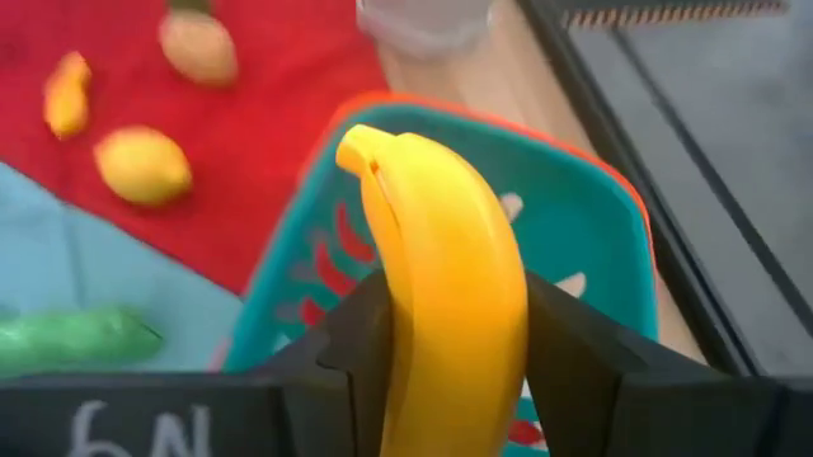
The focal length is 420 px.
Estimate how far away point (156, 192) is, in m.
0.248
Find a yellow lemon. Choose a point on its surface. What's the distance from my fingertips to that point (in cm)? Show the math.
Where the fingertips would meet: pixel (447, 299), depth ≈ 10.9 cm
Yellow lemon: pixel (142, 164), depth ≈ 23.9 cm
Forward = object depth - fingertip depth = 23.9 - 10.9 = 13.0 cm
Right of the fingertips ≈ -16.5 cm
Down from the fingertips ≈ -5.6 cm
Straight-line distance = sqrt(forward^2 + right^2 + down^2) = sqrt(13.0^2 + (-16.5)^2 + (-5.6)^2) = 21.7 cm
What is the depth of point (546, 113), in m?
0.364
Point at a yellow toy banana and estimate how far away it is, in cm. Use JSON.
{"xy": [438, 222], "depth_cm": 9.1}
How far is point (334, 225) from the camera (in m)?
0.216
